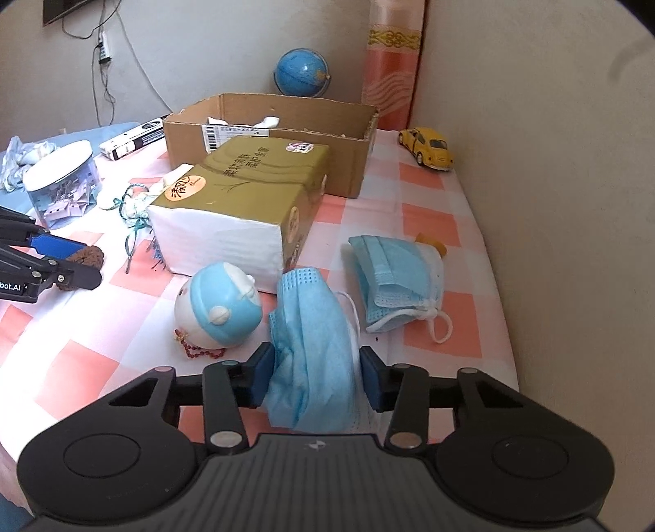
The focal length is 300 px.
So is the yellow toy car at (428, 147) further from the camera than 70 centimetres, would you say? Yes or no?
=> No
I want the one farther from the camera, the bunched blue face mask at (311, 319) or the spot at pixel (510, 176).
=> The spot at pixel (510, 176)
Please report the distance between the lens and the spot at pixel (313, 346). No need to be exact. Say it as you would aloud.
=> Twelve centimetres
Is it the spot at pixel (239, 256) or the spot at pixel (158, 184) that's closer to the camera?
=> The spot at pixel (239, 256)
